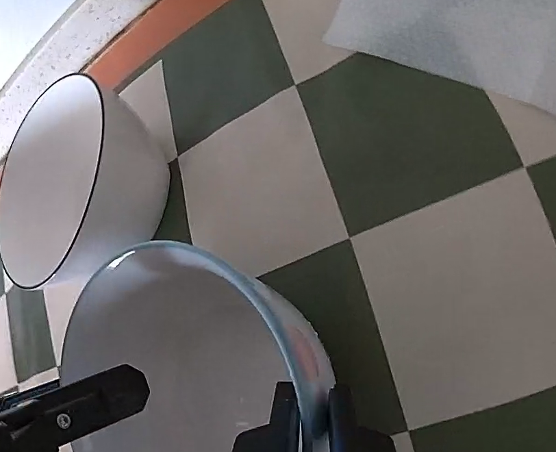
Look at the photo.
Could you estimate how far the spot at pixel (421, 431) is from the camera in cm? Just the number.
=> 13.4
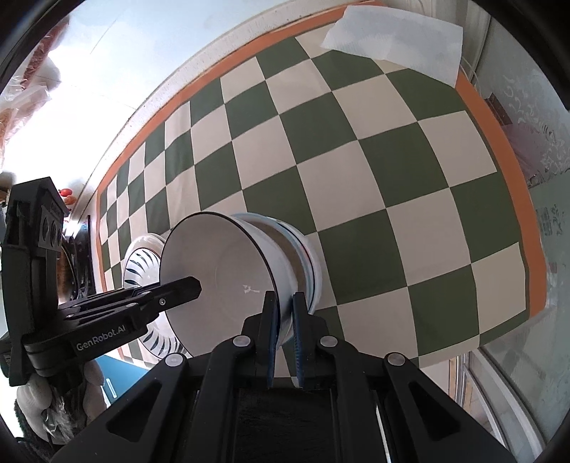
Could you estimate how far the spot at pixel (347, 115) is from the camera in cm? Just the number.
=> 20.6
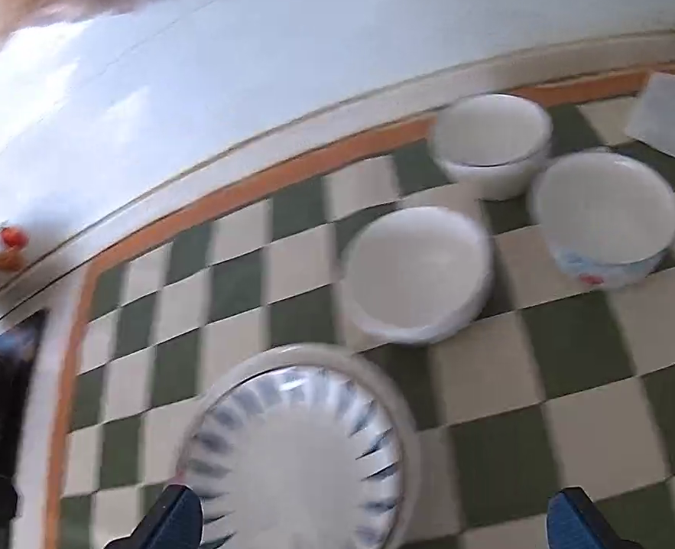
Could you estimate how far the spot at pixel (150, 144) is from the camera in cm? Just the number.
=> 54.6
